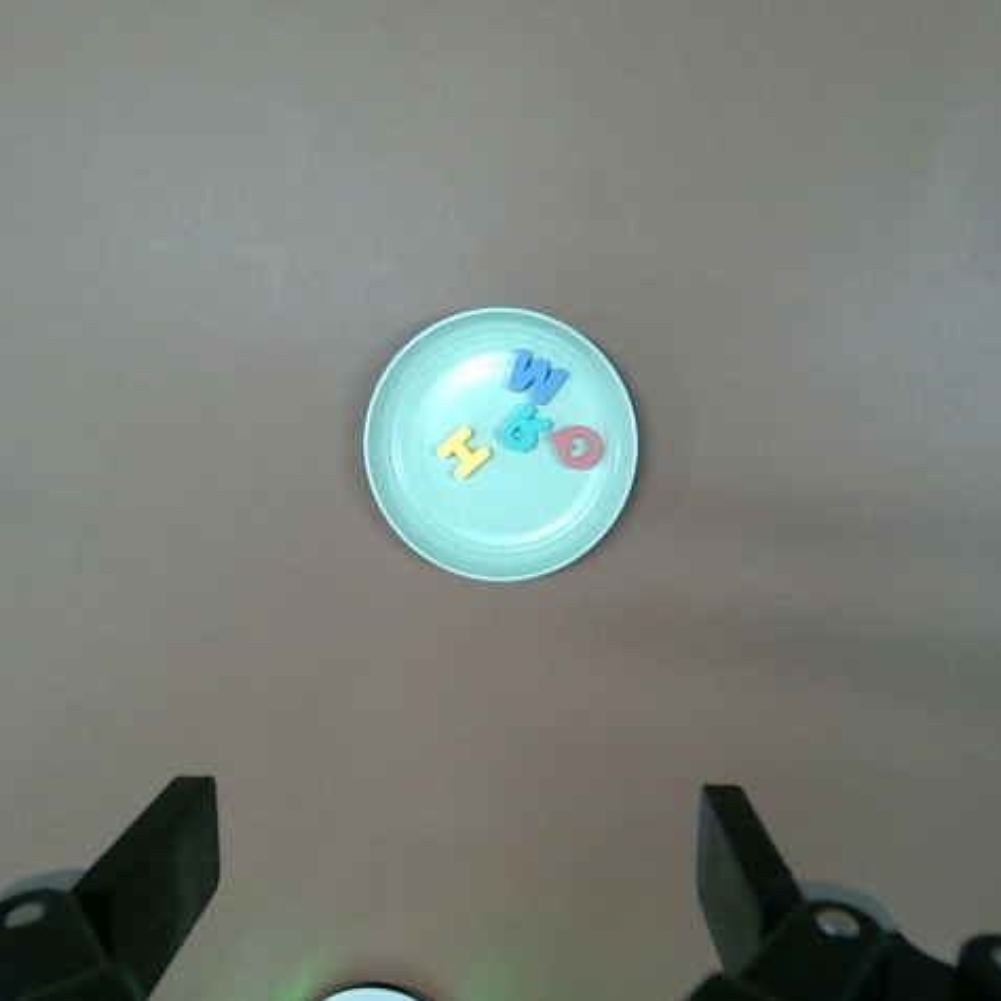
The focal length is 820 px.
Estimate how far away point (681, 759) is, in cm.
65.9
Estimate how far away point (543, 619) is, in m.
0.64
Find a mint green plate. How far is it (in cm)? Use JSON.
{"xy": [463, 531], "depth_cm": 62.7}
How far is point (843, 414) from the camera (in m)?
0.61
